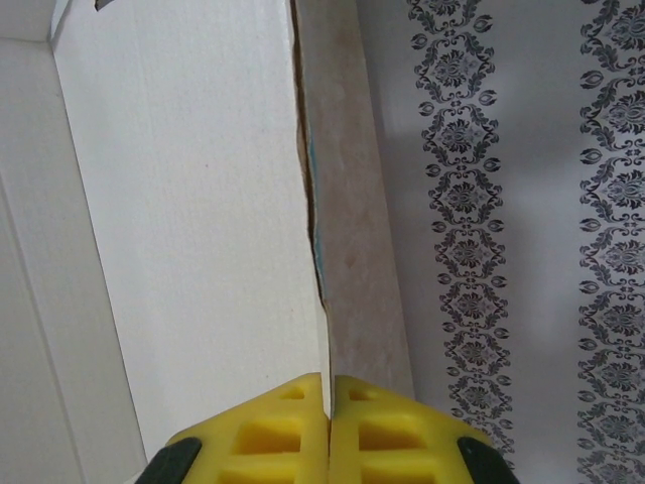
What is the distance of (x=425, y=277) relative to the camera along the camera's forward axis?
0.441 m

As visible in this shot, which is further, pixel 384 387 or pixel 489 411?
pixel 489 411

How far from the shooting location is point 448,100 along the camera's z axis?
36.6 cm

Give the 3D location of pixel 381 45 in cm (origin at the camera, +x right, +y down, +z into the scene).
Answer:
(5.6, -19.2, 37.8)

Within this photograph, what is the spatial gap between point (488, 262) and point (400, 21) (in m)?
0.246

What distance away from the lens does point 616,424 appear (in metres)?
0.385

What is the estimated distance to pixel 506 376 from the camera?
0.432m

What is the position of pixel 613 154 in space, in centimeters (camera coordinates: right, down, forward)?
(23.3, -7.3, 31.4)

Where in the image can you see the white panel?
[191, 202]

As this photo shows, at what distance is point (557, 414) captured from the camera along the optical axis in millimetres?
414

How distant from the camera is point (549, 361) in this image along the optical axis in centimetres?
40.0

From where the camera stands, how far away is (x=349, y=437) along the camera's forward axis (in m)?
0.067

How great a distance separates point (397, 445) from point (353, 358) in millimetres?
293

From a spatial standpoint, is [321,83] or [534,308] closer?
[321,83]

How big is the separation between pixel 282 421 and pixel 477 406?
46.4cm

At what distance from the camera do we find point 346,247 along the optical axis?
34.5 centimetres

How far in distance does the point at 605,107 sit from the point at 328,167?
222 mm

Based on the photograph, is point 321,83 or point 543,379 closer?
point 321,83
